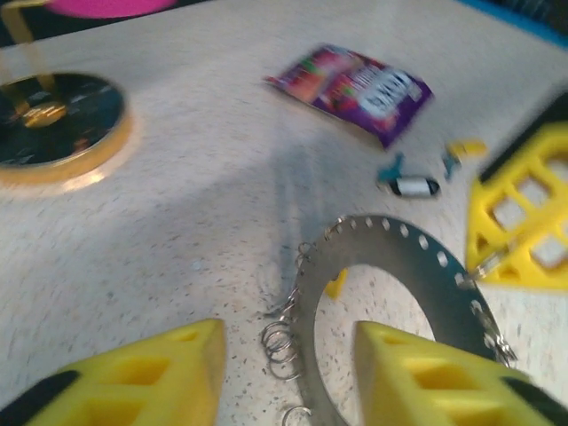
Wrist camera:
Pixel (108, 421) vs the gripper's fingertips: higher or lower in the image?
lower
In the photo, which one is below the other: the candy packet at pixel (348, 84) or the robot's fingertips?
the robot's fingertips
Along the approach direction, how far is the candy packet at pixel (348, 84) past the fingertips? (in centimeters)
33.9 centimeters
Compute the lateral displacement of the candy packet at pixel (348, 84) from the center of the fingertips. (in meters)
0.064 meters to the right
